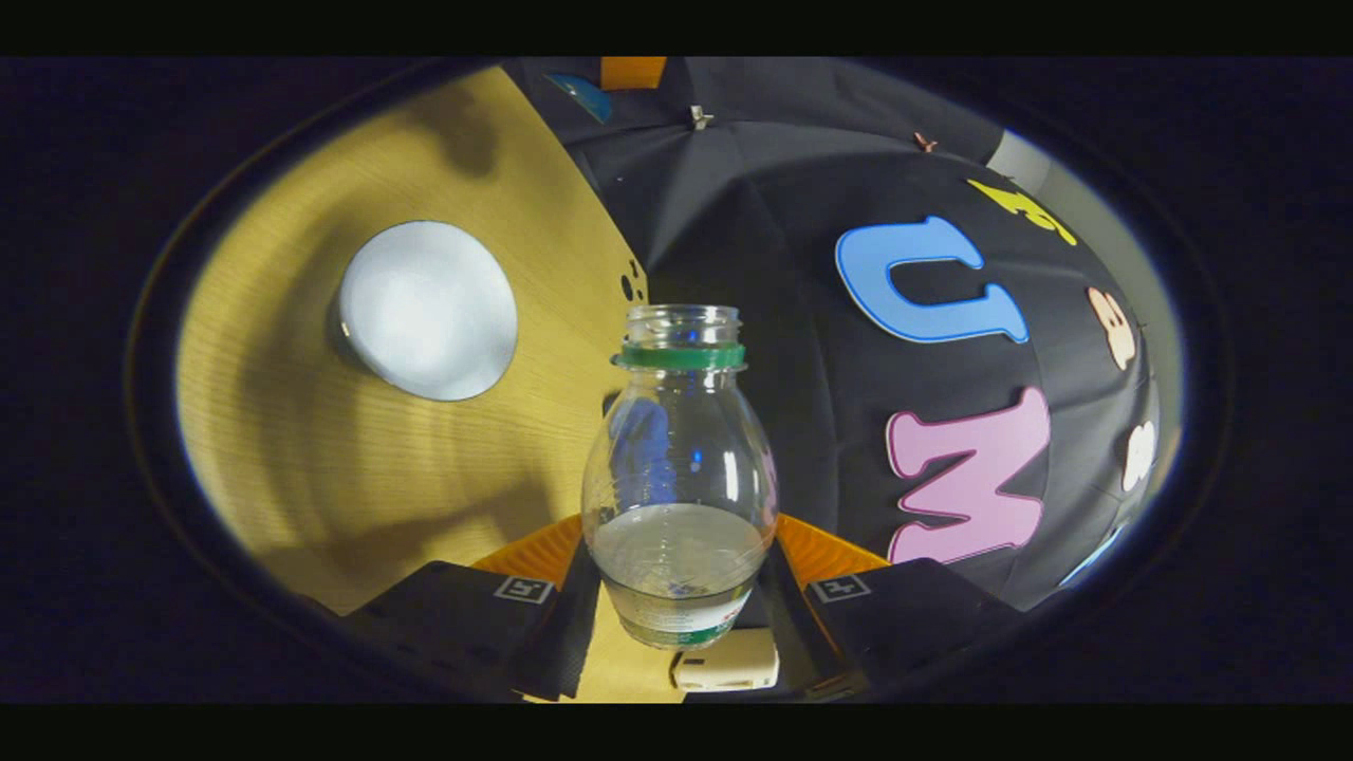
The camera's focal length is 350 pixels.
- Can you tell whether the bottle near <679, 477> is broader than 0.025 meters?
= yes
